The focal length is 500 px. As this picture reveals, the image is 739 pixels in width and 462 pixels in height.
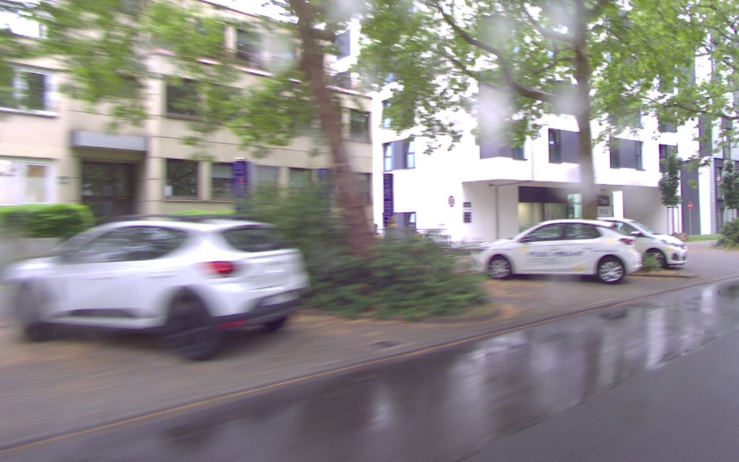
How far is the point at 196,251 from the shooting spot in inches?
231

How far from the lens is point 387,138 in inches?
1400

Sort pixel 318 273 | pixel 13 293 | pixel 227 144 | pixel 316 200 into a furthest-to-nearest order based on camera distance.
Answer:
pixel 227 144, pixel 316 200, pixel 318 273, pixel 13 293

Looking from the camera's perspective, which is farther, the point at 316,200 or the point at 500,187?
the point at 500,187

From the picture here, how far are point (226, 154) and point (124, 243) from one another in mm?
13412

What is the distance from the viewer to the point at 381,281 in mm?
8098

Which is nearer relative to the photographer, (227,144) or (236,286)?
(236,286)

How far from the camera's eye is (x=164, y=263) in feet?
19.6

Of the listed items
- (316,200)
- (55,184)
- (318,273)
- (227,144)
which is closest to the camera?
(318,273)

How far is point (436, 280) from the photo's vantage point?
298 inches

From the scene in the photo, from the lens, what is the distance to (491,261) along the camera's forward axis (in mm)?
12310

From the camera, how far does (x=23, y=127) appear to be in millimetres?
16055

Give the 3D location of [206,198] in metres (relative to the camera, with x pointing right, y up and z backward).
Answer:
(-5.93, 1.14, -18.71)

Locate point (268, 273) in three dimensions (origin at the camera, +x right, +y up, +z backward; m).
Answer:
(-1.19, -0.47, -6.05)

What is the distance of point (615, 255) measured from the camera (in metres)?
11.3

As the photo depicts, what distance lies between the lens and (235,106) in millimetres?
13581

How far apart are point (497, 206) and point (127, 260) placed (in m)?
28.1

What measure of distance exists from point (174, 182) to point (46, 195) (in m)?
6.82

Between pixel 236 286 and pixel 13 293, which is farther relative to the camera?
pixel 13 293

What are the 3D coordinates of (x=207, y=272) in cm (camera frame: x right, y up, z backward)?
(-178, -44, -571)

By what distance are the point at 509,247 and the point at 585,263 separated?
5.78 ft

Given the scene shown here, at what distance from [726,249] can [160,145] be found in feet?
75.4

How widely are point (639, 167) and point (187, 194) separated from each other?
30496 millimetres
